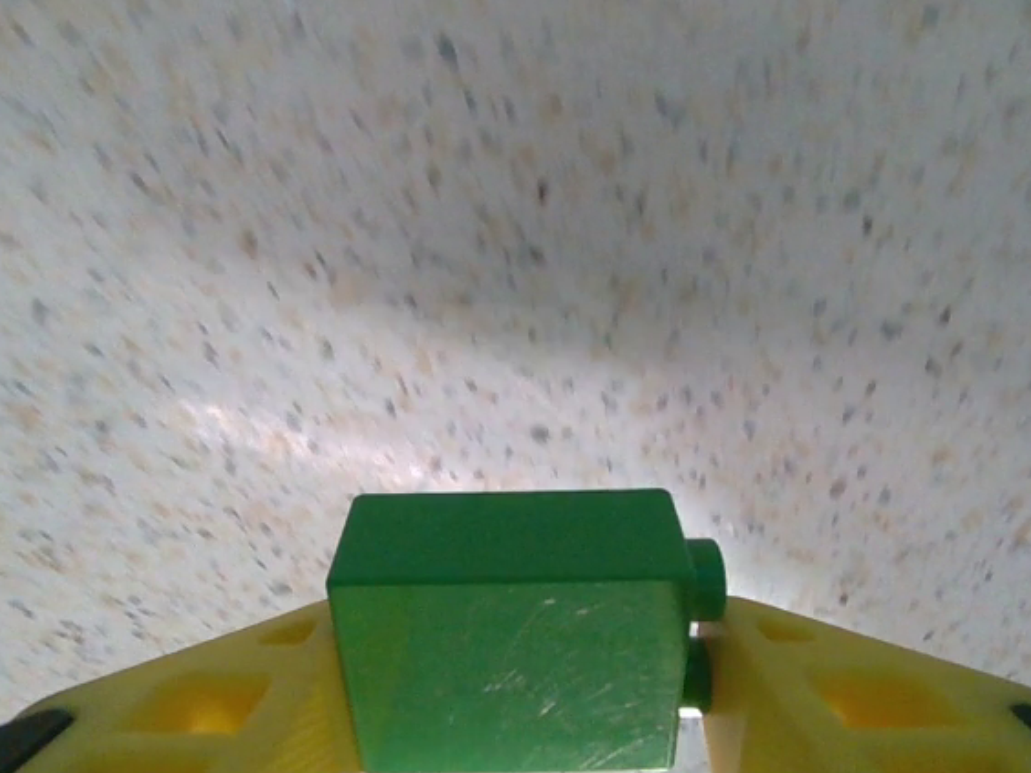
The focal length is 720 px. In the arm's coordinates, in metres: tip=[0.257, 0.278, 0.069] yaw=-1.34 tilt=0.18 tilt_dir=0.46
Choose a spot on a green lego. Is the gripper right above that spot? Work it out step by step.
Green lego: pixel (512, 627)
Going straight down, the gripper lands at: (534, 634)
Gap right in the image ≈ -0.002 m
Gap up in the image ≈ 0.010 m
Image right, in the arm's axes = (cos(yaw), sin(yaw)) = (cos(-1.34), sin(-1.34)) = (0.229, -0.973)
Image up, in the arm's axes = (-sin(yaw), cos(yaw)) = (0.973, 0.229)
Move = gap right · image right + gap up · image up = -0.002 · (0.229, -0.973) + 0.010 · (0.973, 0.229) = (0.009, 0.004) m
New position = tip + move = (0.257, 0.278) + (0.009, 0.004) = (0.266, 0.282) m
Length of the move = √(0.009² + 0.004²) = 0.010 m
Lined up (within 0.02 m)? 0.010 < 0.02, so yes
